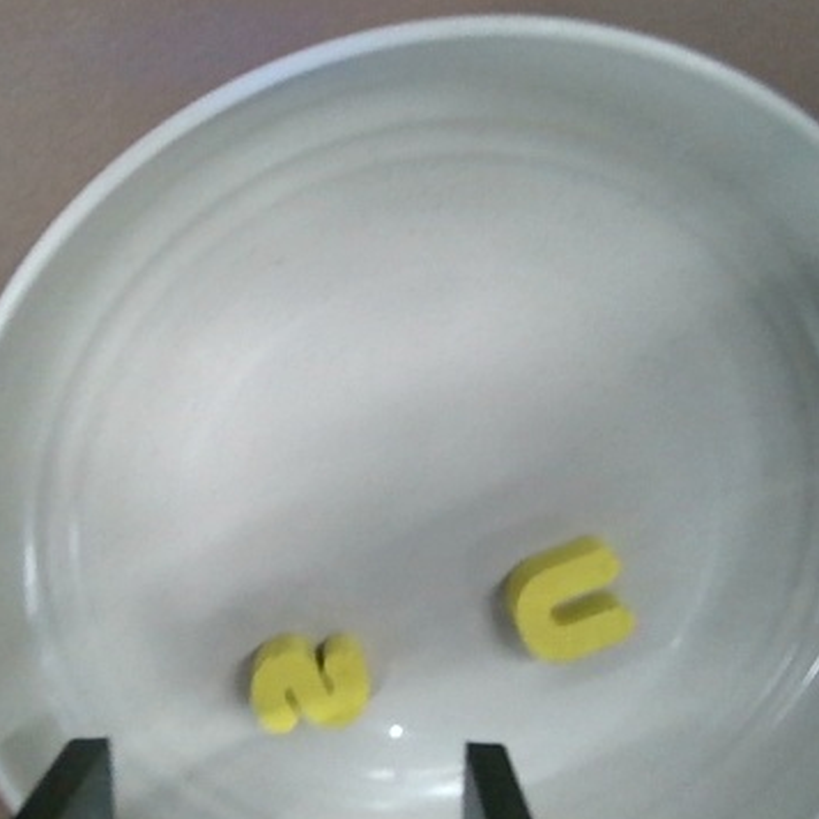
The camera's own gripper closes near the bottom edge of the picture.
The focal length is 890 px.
[request] lateral delta fingertips to the beige plate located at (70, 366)
[cm]
[reply] Left 4.0 centimeters.
[request] Based on the wrist camera image, which vertical direction must the end effector shift to point directly at the beige plate?
[reply] Up.
[request] How far to go forward till I'm level with the beige plate (cm)?
[reply] 0.7 centimeters.
